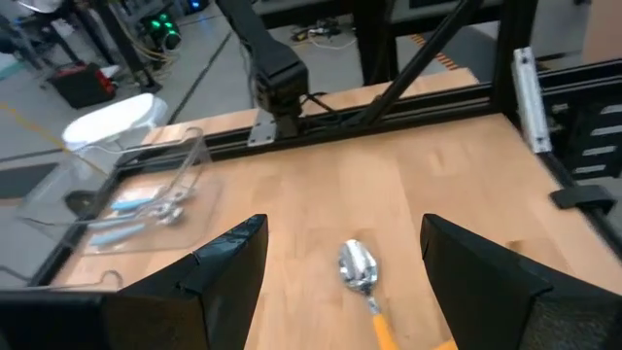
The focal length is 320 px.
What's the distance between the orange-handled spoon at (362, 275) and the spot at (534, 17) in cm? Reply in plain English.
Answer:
The Euclidean distance from the orange-handled spoon at (362, 275) to the spot at (534, 17) measures 41.6 centimeters.
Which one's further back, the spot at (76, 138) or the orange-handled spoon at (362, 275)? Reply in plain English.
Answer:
In this photo, of the spot at (76, 138) and the orange-handled spoon at (362, 275), the more distant one is the spot at (76, 138).
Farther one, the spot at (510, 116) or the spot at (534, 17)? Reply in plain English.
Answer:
Of the spot at (510, 116) and the spot at (534, 17), the more distant from the viewpoint is the spot at (510, 116).
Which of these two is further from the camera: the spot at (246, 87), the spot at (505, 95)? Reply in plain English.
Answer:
Of the two, the spot at (246, 87) and the spot at (505, 95), the farther is the spot at (246, 87).
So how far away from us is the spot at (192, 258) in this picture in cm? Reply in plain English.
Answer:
The distance from the camera to the spot at (192, 258) is 7.2 centimeters.
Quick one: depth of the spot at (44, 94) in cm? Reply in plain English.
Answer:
The camera is separated from the spot at (44, 94) by 412.7 centimeters.
